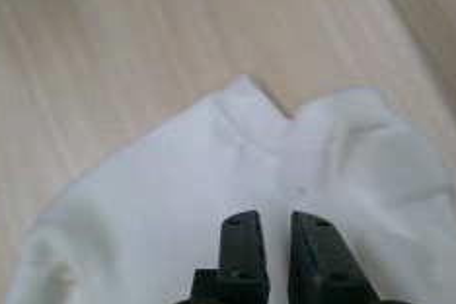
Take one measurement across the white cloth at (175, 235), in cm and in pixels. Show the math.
Physical size ~ 14.4 cm
Opposite edges: (15, 270), (446, 177)
Apparent size = sqrt((446 - 15)**2 + (270 - 177)**2) = 441 px
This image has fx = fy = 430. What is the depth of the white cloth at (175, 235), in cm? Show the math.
Depth = focal length * physical size / apparent size = 430 * 14.4 / 441 = 14.0 cm
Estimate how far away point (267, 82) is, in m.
0.14
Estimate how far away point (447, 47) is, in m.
0.14
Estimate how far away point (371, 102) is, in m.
0.14
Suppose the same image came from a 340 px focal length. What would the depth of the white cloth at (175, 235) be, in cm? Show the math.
Depth = focal length * physical size / apparent size = 340 * 14.4 / 441 = 11.1 cm
